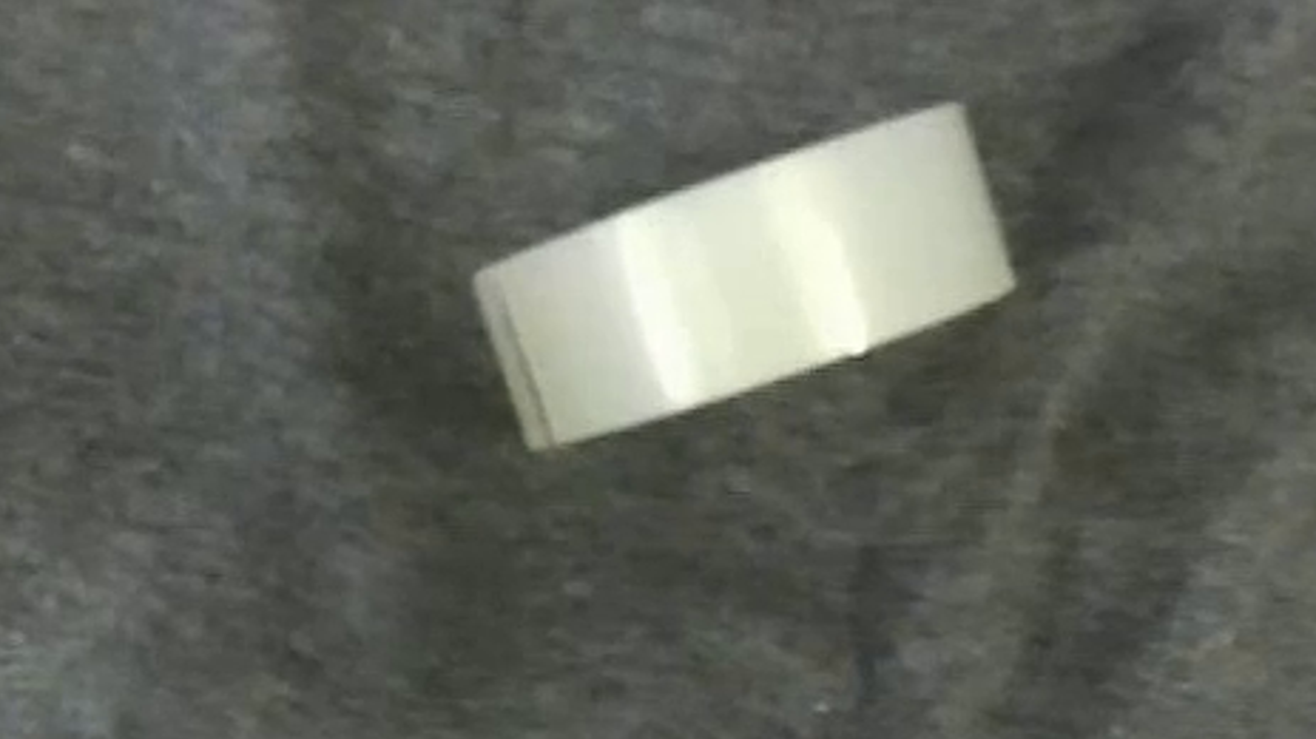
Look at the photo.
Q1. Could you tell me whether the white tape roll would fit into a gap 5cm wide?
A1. yes

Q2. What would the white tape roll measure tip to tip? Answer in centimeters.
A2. 5.5cm

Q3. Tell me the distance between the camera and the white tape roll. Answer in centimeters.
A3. 21.0cm

